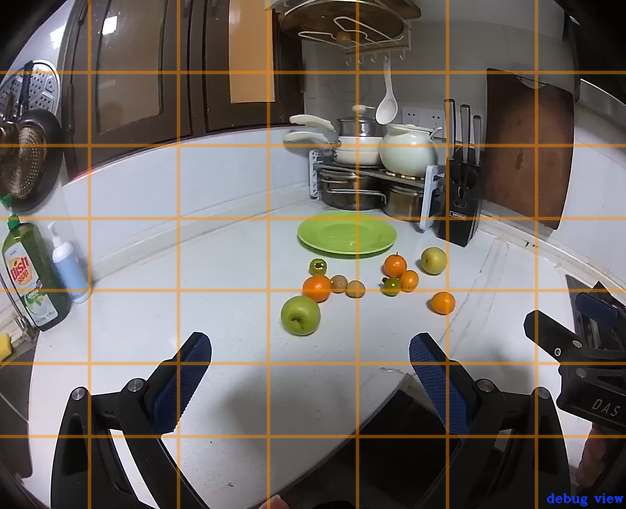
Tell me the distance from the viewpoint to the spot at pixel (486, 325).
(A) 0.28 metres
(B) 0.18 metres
A
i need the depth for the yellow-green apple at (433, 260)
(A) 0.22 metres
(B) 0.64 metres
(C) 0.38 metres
C
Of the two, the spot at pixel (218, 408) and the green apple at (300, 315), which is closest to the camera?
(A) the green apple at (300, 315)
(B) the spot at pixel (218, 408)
B
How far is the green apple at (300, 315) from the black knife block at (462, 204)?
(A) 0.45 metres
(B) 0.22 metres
A
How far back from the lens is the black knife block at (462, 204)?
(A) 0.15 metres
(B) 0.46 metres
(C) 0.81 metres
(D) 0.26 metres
B
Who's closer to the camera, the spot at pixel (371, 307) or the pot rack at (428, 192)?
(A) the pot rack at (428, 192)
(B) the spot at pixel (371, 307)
B
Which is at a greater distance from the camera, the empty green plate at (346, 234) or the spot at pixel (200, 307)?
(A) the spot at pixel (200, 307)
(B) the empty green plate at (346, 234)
B
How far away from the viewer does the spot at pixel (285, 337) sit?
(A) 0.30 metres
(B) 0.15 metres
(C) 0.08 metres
A
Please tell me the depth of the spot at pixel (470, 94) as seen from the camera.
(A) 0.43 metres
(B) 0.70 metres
A
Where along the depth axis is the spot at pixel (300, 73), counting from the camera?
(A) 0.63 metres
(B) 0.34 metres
A
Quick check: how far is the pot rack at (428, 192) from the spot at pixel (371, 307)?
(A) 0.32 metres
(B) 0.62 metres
A
